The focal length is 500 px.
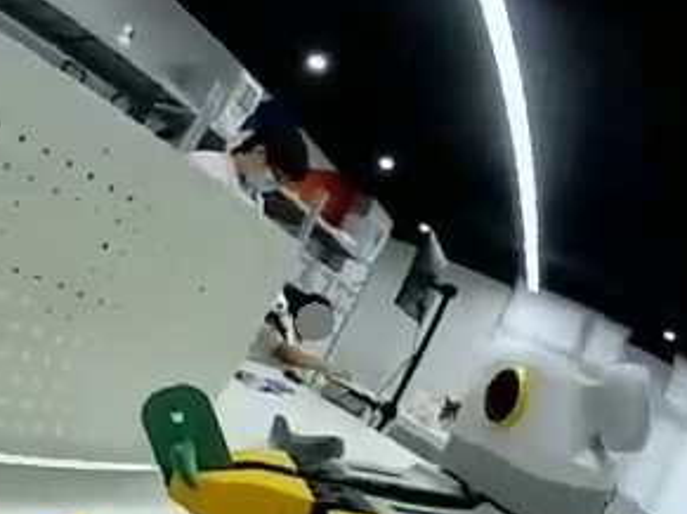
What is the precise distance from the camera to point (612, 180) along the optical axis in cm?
357.6

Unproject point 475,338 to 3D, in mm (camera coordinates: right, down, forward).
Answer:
(1640, 942, 5886)

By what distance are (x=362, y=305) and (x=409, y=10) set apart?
11.531ft

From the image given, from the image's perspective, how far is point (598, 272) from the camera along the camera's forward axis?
16.843 ft

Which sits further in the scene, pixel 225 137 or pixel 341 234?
pixel 341 234

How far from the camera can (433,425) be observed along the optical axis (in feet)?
12.27

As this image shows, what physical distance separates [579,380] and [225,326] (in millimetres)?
506

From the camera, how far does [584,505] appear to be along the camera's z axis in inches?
6.53

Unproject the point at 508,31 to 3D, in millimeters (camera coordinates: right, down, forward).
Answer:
(818, -1011, 2053)

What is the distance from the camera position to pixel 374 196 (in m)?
5.86

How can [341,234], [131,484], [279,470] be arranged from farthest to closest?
[341,234] → [131,484] → [279,470]

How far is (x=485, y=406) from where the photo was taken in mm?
205

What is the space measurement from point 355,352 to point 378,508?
213.20 inches

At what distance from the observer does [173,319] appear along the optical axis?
53.7cm

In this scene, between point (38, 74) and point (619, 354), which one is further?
point (619, 354)

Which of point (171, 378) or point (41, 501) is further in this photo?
point (171, 378)

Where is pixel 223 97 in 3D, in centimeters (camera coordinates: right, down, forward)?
(-70.5, -99.6, 292.6)

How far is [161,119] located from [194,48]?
60.7 centimetres

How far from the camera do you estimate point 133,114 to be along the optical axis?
9.772 feet

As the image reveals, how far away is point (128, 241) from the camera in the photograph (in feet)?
1.48

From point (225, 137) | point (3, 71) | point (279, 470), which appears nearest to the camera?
point (279, 470)

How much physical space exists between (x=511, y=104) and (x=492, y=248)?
3675 mm

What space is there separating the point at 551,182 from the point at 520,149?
1242 mm
